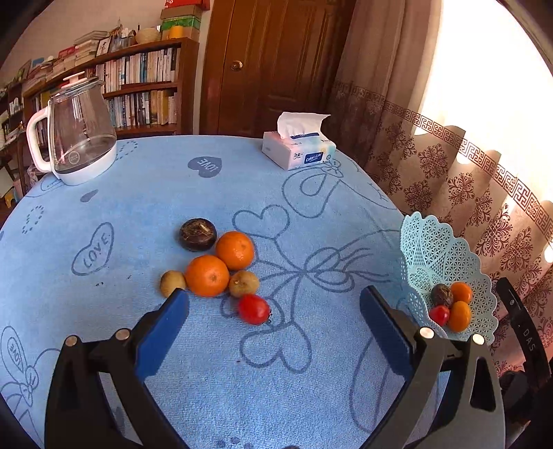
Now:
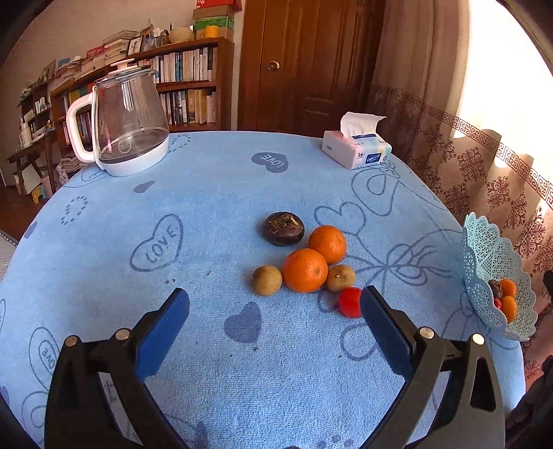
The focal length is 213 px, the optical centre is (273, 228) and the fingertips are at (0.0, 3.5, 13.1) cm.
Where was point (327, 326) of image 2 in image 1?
[227, 331]
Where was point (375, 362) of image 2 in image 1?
[277, 370]
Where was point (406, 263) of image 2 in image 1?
[330, 268]
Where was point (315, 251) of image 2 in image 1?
[214, 257]
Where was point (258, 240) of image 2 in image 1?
[176, 246]
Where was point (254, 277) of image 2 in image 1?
[161, 282]
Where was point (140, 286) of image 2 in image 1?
[77, 289]
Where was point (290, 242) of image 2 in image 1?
[201, 248]
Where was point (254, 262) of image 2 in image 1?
[168, 267]
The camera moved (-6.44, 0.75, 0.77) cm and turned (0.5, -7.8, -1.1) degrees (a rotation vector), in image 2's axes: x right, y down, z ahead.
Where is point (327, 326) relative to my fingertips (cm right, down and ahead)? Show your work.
Same point in image 1: (227, 331)
Lens distortion: too large to triangulate
Depth ≈ 16.2 cm
Right of the camera ≈ 4.5 cm
Down from the camera ≈ 8.3 cm
From the fingertips = (right, down, depth) - fingertips = (4.5, 8.3, 16.2) - (0.0, 3.5, 13.1) = (4.5, 4.8, 3.1) cm
Between the fingers? no
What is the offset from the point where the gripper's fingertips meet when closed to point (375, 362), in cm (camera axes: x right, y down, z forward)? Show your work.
Same point in image 1: (277, 370)
Lens distortion: too large to triangulate
Depth ≈ 13.6 cm
Right of the camera ≈ 8.4 cm
Down from the camera ≈ 11.1 cm
From the fingertips = (right, down, depth) - fingertips = (8.4, 11.1, 13.6) - (0.0, 3.5, 13.1) = (8.4, 7.6, 0.5) cm
Between the fingers? no
